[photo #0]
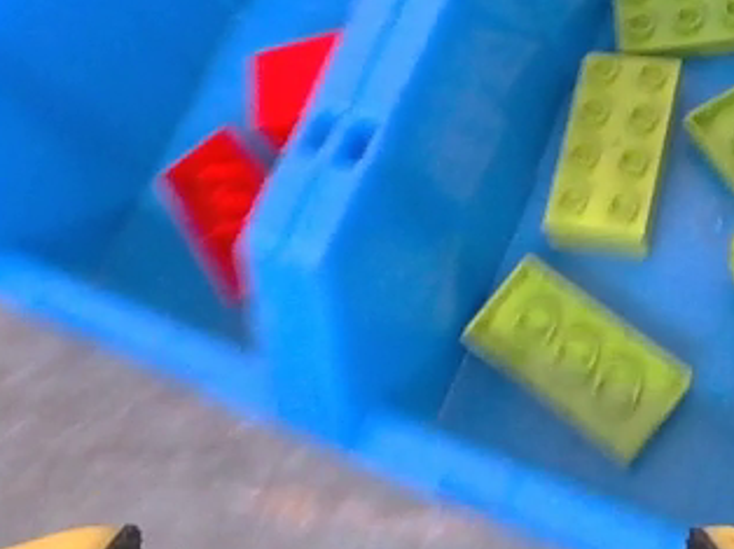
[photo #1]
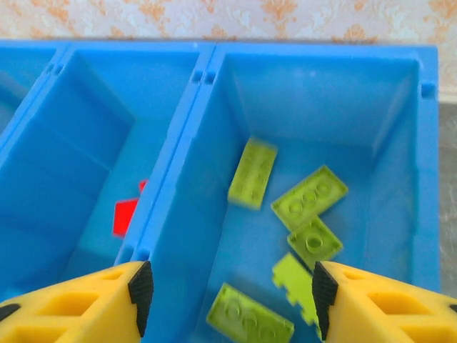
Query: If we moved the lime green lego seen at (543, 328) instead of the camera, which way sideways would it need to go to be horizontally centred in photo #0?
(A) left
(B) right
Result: (A)
